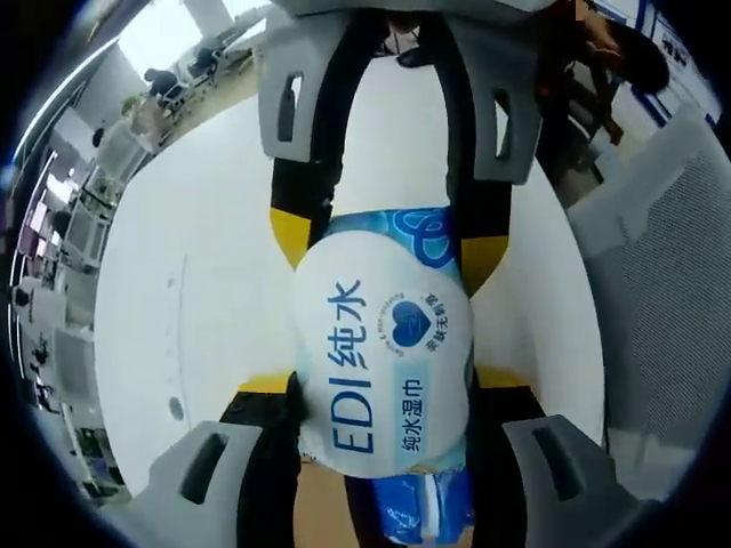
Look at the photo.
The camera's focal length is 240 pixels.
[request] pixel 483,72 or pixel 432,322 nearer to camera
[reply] pixel 483,72
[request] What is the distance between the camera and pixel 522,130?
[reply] 60 millimeters
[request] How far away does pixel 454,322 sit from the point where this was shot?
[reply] 80 millimeters
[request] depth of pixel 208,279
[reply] 285 millimeters
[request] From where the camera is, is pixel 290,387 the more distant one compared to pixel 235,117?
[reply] no
